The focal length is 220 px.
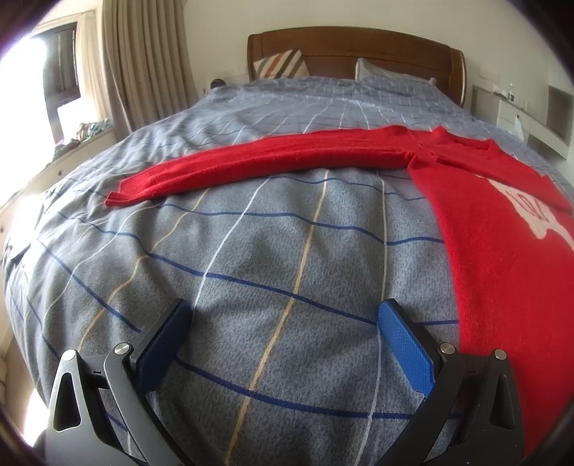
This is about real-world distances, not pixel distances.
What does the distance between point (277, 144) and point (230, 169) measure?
78mm

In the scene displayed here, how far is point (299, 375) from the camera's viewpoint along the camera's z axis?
2.74 inches

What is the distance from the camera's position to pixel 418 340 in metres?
0.063

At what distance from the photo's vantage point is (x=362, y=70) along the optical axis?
3.672ft

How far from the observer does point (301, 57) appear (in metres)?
1.281

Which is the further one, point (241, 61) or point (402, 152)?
point (241, 61)

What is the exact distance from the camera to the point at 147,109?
1.334 metres

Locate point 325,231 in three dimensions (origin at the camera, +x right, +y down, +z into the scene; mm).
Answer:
(24, -4, 126)

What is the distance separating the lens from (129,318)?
0.278ft

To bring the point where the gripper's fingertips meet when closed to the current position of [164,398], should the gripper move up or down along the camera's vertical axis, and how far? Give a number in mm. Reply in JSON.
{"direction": "down", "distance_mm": 27}

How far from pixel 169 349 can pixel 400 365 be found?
0.092 meters

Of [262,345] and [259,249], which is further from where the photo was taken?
[259,249]

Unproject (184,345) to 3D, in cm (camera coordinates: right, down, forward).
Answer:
(-4.2, 4.6, 8.0)

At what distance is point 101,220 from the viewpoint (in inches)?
6.28

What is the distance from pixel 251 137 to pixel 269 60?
1.585 metres

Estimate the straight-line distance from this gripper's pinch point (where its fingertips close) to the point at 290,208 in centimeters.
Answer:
5.7

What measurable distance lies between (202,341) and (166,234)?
3.45 inches

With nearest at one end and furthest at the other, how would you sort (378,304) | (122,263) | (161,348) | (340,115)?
(161,348) → (378,304) → (122,263) → (340,115)

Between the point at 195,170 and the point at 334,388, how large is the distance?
0.214 meters

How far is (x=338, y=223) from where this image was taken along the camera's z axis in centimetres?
12.9

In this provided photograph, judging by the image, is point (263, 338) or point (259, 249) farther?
point (259, 249)

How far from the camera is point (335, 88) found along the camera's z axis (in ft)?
3.089

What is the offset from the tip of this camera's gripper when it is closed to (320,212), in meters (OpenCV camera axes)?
(0.023, -0.052, 0.010)

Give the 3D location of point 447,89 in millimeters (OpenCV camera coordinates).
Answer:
(1274, -1166, 1077)

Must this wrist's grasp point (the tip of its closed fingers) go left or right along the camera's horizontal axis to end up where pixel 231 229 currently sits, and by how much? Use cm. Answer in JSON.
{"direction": "left", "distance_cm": 3.3}

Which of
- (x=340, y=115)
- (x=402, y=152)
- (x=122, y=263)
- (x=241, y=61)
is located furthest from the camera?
(x=241, y=61)

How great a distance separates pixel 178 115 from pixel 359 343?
79.0 cm
